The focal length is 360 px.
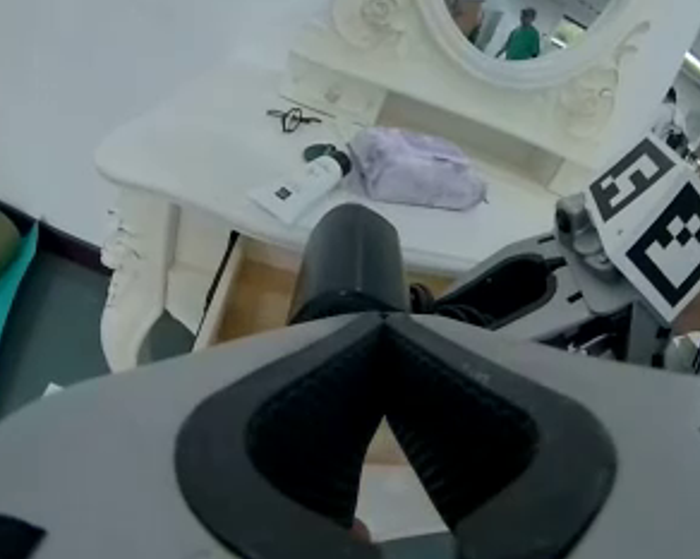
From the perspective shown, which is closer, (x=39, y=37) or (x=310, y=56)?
(x=310, y=56)

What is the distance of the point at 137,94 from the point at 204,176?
52.6 cm

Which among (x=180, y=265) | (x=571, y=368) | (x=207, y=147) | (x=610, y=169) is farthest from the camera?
(x=180, y=265)

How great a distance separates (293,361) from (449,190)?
1.248 feet

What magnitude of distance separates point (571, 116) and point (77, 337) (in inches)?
53.21

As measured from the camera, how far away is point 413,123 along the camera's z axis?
57.5 cm

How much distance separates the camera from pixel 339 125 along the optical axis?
0.512 m

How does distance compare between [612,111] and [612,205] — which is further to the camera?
[612,111]

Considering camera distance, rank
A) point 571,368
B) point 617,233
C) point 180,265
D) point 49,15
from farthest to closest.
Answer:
point 49,15, point 180,265, point 617,233, point 571,368

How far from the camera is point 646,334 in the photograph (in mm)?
179

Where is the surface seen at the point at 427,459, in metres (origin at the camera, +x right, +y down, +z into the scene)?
(0.021, 0.051, 0.103)

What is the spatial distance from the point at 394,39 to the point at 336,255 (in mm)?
542

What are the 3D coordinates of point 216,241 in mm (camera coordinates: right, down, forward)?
(-154, -39, 416)

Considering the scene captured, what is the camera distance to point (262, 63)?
0.601 m

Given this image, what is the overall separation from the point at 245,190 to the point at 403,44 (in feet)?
1.467

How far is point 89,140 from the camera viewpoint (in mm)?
726

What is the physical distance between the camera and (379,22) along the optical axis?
0.523m

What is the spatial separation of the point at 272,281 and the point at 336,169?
0.170 m

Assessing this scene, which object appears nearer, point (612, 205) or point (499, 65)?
point (612, 205)

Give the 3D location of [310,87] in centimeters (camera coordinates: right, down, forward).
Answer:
(-6.6, -29.2, 50.4)

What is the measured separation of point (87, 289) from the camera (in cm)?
99.4

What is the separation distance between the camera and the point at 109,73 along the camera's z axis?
2.019ft

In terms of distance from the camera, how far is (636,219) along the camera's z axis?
15.6 cm
